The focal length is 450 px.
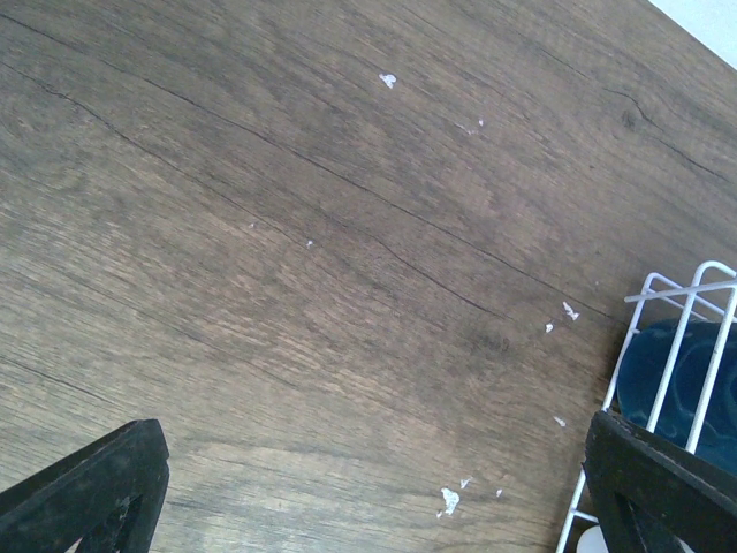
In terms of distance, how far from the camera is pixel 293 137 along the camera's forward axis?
246 mm

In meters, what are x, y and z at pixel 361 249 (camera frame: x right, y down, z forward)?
(-0.007, -0.017, 0.254)

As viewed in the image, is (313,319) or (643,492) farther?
(313,319)

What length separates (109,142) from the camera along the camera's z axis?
0.219 meters

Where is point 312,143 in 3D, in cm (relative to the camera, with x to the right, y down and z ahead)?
(-3.3, -7.5, 24.9)

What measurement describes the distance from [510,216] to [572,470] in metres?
0.168

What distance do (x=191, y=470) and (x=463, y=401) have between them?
0.501ft

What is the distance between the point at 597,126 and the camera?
30.6cm

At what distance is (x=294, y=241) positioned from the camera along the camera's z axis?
24.3cm

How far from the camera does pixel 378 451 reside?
0.251 meters

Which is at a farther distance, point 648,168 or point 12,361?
point 648,168

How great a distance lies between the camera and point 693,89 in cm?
33.4

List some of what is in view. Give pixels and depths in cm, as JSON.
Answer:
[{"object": "blue mug", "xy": [678, 371], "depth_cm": 24.8}]

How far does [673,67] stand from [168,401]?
40.4 centimetres

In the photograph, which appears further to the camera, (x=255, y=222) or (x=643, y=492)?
(x=255, y=222)

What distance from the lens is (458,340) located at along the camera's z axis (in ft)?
0.881

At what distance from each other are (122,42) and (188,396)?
180mm

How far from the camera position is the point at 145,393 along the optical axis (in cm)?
21.9
